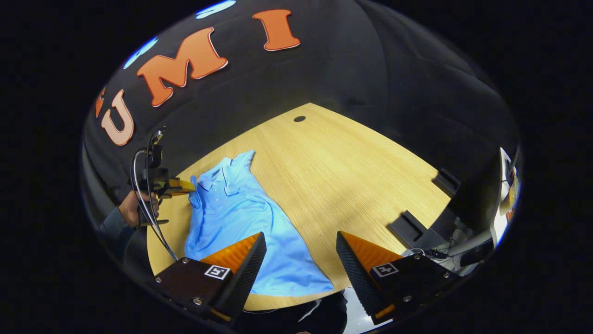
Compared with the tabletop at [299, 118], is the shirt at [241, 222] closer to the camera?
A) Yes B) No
A
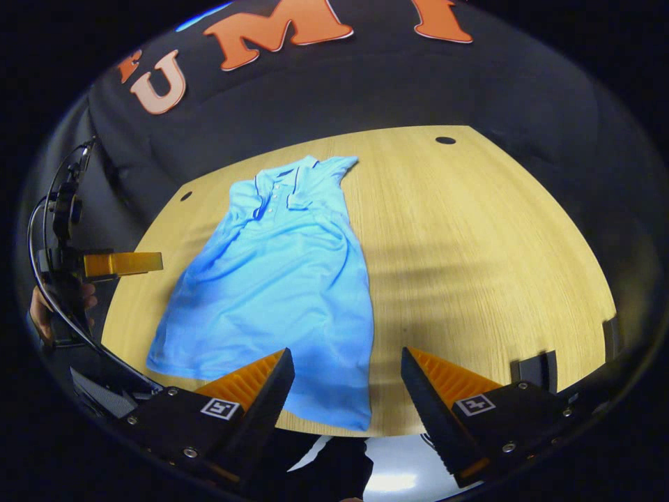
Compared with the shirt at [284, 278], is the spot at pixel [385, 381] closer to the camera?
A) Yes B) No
A
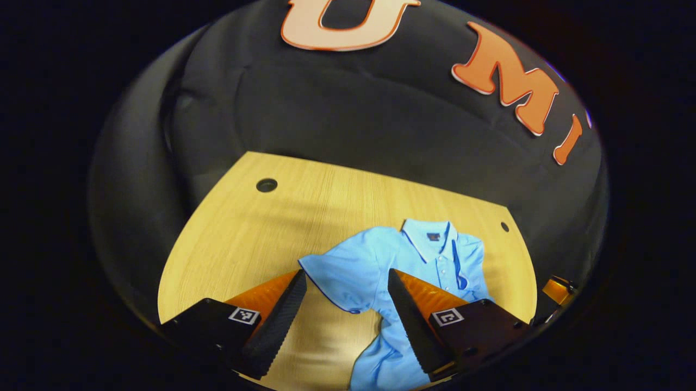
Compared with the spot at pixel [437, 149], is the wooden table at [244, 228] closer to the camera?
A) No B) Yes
B
